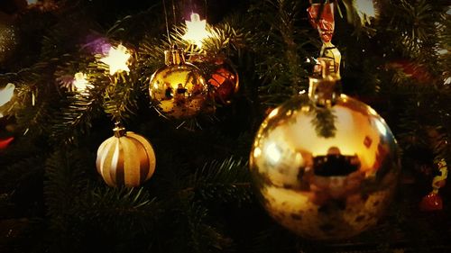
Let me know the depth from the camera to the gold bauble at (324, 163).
11.2 in.
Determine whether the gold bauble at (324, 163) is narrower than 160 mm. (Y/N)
Y.
